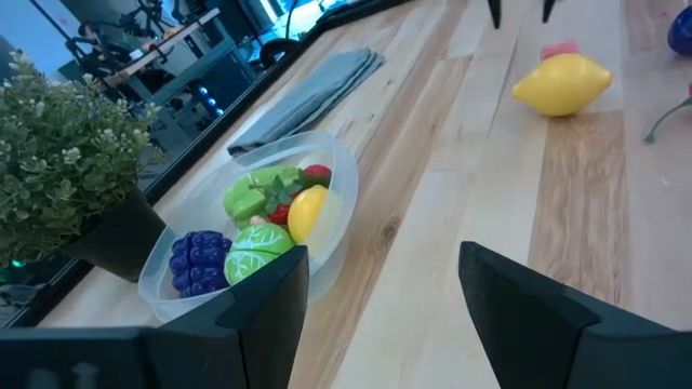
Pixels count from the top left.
Prompt: how far away is the point at column 228, row 90 from the camera in this shot
Options: 177.5 centimeters | 333.3 centimeters
Response: 333.3 centimeters

Prompt: how far away is the point at column 145, row 51 from the camera in this shot
Options: 489.6 centimeters | 193.3 centimeters | 307.7 centimeters
Response: 307.7 centimeters

Prompt: how far away is the point at column 593, row 245 from the camera in this shot
Options: 35.5 centimeters | 10.2 centimeters | 66.2 centimeters | 19.1 centimeters
Response: 19.1 centimeters

Prompt: how far away is the point at column 215, row 23 from the camera in this shot
Options: 610.1 centimeters | 1092.4 centimeters | 1956.0 centimeters | 340.8 centimeters
Response: 340.8 centimeters

Prompt: how far away is the point at column 93, row 228 from the camera in this shot
Options: 19.8 centimeters | 30.7 centimeters
Response: 30.7 centimeters

Prompt: how far away is the point at column 63, row 312 from the camera in this shot
Options: 39.8 centimeters | 65.2 centimeters | 14.9 centimeters | 24.3 centimeters
Response: 39.8 centimeters

Prompt: Range to the point at column 327, row 31?
Options: 372.4 centimeters | 79.3 centimeters | 171.8 centimeters | 36.6 centimeters
Response: 79.3 centimeters

